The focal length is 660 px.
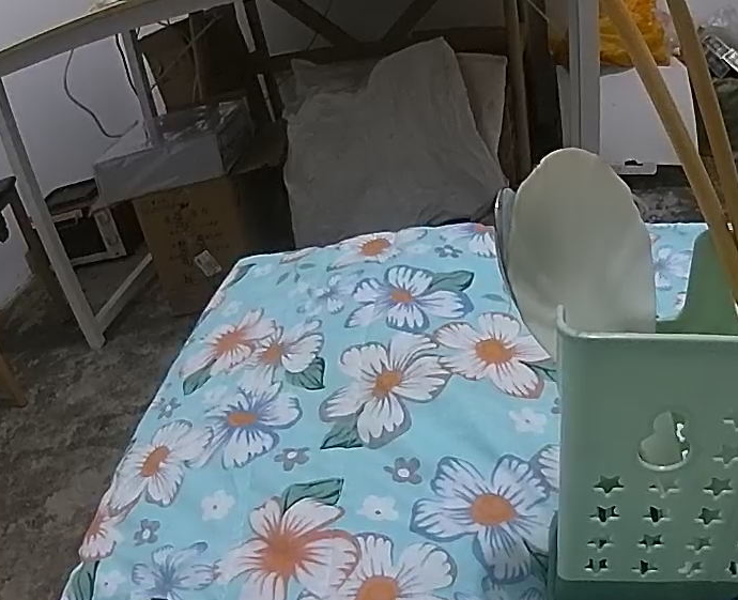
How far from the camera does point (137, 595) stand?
0.890ft

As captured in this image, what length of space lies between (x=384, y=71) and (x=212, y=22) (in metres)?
0.68

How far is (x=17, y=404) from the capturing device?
4.395 feet

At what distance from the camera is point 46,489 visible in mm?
1091

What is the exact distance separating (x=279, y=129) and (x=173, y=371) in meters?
1.14

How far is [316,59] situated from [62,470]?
1.34 m

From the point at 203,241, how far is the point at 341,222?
0.33 m

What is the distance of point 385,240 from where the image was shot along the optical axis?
483 mm

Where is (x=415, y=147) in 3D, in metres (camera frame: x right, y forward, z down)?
(0.101, 1.512, -0.360)

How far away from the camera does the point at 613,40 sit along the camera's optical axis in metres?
1.64

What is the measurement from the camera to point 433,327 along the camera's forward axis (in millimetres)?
378

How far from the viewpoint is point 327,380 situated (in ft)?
1.20

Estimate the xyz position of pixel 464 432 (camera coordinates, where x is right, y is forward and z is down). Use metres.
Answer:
(0.046, 0.309, 0.063)

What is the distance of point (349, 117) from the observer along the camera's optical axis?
1.44m

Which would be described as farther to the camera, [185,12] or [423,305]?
[185,12]

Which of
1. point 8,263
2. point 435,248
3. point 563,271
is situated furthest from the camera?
point 8,263

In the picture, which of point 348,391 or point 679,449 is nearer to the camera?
point 679,449
